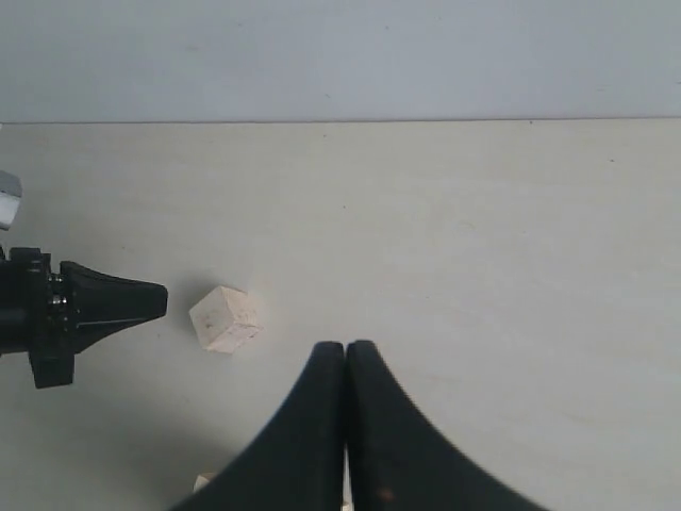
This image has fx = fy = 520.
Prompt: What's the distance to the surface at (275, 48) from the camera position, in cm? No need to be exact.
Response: ~39cm

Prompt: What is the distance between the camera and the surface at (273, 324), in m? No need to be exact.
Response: ~0.46m

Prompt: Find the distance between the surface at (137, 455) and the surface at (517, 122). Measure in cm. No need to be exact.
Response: ~45cm

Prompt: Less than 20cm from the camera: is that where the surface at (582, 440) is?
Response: No

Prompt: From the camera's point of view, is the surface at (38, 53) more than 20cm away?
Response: Yes

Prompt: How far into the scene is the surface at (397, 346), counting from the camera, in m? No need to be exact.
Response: ~0.40m

